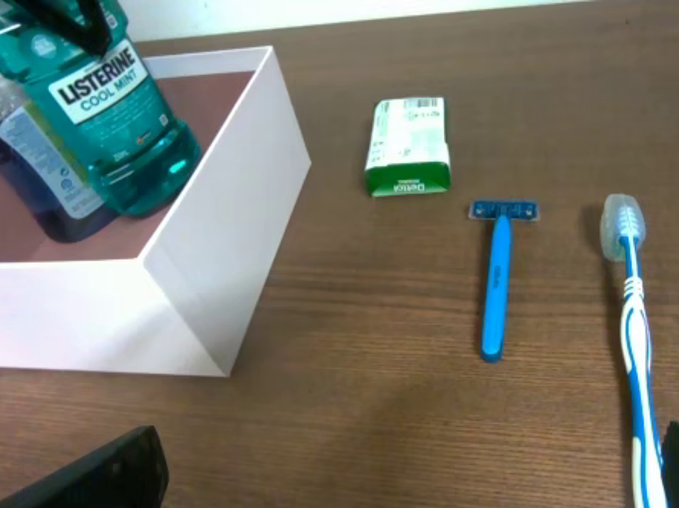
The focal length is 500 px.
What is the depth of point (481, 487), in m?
0.21
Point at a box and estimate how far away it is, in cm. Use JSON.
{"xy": [133, 299], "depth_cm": 21.4}
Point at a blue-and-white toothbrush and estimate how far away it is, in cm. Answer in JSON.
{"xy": [624, 228], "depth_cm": 26.8}
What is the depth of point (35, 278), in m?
0.21
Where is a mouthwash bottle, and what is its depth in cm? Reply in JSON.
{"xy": [55, 43], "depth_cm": 25.7}
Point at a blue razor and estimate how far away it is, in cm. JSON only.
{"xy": [502, 211], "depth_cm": 31.0}
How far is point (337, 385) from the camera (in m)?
0.25
